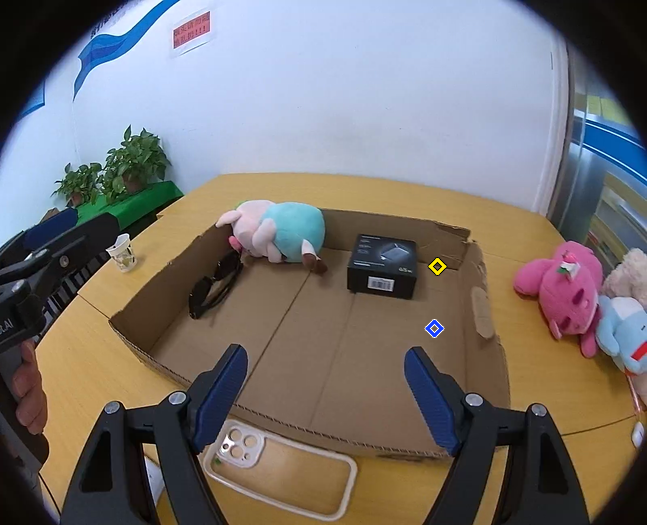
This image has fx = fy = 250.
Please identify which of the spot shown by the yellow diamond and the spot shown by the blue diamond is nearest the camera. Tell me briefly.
I'd say the spot shown by the blue diamond.
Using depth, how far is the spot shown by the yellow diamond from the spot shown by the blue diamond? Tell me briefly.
The distance is about 15 cm.
